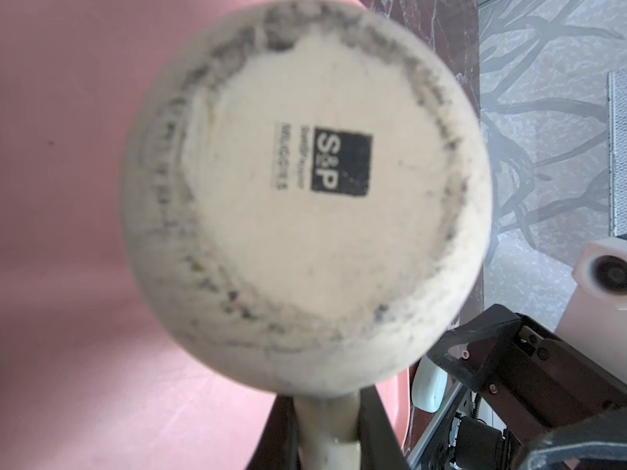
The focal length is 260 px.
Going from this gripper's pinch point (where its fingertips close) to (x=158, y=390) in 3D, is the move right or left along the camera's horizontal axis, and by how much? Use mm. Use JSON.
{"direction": "left", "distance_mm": 75}

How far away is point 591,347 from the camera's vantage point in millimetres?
154

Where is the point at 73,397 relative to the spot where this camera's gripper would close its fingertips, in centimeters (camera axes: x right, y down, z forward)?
(-9.4, 0.4, 1.0)

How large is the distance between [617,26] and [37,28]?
794 millimetres

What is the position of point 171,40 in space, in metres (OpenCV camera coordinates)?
(-0.063, -0.082, 0.124)

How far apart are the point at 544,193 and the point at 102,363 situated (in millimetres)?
731

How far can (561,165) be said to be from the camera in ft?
1.660

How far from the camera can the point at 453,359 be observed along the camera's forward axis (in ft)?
0.592

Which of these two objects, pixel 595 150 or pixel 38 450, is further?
pixel 595 150

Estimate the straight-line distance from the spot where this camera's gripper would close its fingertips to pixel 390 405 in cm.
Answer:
21.4

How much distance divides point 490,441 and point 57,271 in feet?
1.569

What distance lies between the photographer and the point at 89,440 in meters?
0.107

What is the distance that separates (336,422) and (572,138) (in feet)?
2.336

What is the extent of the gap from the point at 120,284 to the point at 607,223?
73.9 cm

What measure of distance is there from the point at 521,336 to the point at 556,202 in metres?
0.507

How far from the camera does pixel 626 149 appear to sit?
436 mm

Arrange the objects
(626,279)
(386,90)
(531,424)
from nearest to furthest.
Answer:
(386,90) → (626,279) → (531,424)

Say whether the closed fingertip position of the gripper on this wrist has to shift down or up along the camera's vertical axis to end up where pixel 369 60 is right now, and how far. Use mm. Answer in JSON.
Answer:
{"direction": "up", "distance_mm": 83}

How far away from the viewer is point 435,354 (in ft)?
0.574

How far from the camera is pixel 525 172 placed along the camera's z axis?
550 mm

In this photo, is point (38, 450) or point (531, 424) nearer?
point (38, 450)

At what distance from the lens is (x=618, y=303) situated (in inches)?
5.41

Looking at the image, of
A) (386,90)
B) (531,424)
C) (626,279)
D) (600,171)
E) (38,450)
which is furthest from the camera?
(600,171)

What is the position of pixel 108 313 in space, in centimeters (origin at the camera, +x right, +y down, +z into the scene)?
(-7.9, 2.8, 11.0)

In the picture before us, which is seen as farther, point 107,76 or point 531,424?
point 531,424

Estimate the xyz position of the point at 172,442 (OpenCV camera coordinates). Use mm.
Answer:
(-63, 88, 126)

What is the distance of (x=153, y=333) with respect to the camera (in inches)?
4.75
